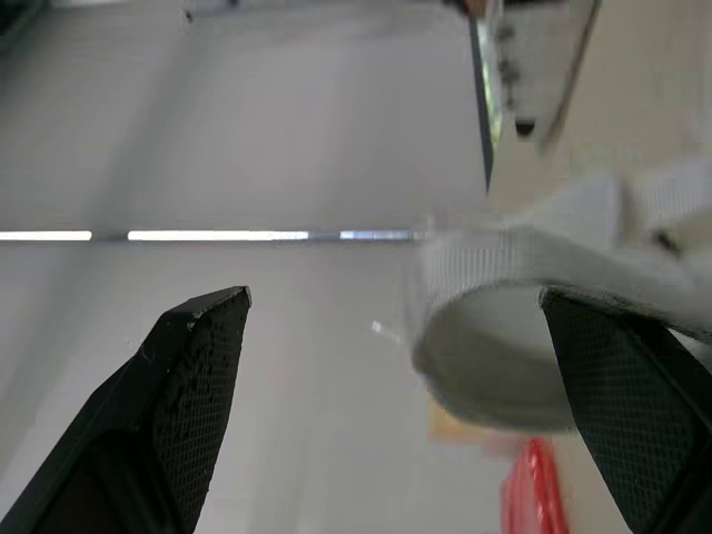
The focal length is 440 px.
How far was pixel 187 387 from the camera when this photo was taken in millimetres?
68

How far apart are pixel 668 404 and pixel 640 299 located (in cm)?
2.2

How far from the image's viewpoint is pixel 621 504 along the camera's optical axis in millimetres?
73

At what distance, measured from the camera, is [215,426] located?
7.8cm

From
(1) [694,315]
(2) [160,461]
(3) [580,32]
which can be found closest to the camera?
(2) [160,461]

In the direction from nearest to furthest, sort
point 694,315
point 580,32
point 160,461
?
point 160,461, point 694,315, point 580,32

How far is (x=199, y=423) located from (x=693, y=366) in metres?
0.076

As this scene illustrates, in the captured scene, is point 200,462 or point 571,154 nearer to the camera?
point 200,462

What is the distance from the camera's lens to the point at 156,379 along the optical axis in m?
0.062

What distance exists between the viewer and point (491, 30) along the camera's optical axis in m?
0.379

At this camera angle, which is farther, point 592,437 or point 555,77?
point 555,77

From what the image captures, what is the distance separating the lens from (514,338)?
101 mm

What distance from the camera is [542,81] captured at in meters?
0.388

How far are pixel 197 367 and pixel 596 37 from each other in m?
0.391

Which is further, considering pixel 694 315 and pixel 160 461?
pixel 694 315

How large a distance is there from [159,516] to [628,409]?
0.244ft

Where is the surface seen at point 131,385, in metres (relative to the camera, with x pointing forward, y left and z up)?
(0.062, 0.032, -0.017)

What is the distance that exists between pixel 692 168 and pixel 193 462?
0.258 meters

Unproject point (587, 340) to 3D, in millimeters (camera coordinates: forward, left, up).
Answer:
(80, -42, -13)

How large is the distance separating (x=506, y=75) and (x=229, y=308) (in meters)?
0.390

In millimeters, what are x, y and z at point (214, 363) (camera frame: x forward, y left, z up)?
(78, 26, -17)

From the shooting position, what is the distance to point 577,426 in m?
0.086

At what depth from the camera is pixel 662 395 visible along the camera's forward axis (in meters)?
0.062
